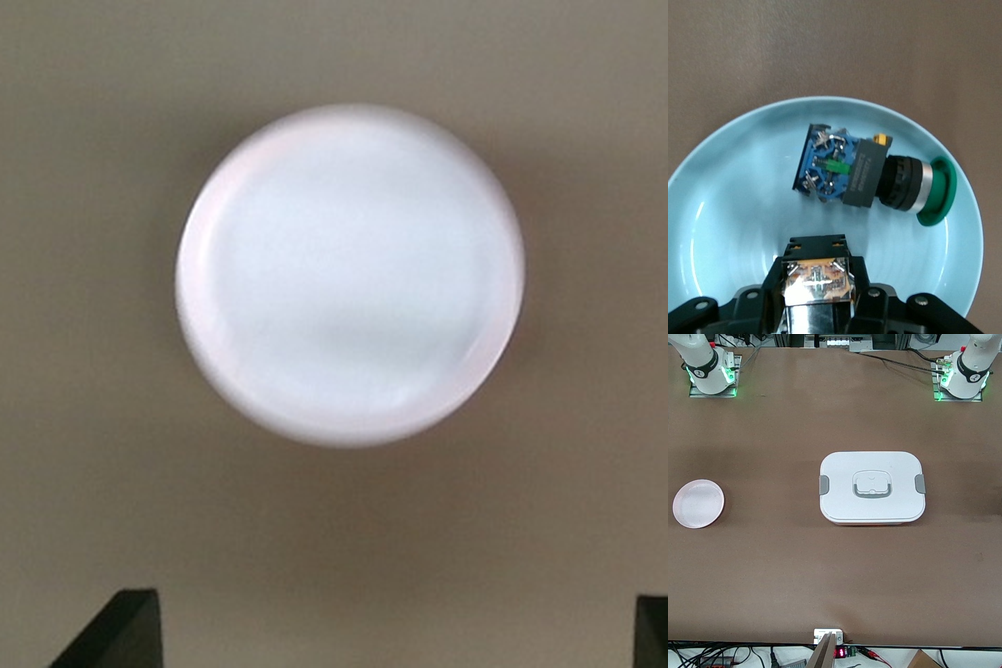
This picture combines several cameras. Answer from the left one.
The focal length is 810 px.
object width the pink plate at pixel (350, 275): 19 cm.
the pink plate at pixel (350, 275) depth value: 45 cm.
